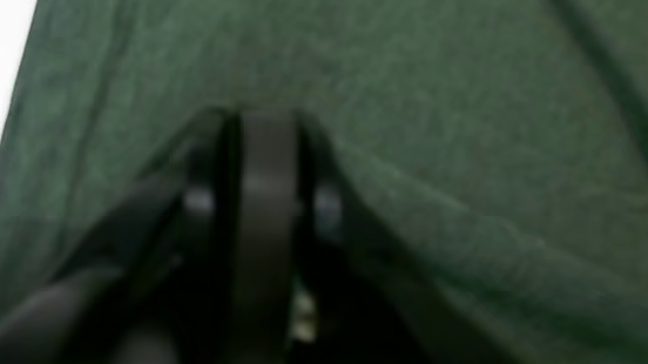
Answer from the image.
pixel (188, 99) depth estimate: 22 cm
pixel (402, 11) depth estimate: 27 cm
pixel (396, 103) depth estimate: 26 cm
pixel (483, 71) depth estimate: 29 cm
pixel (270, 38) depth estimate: 24 cm
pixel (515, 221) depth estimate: 28 cm
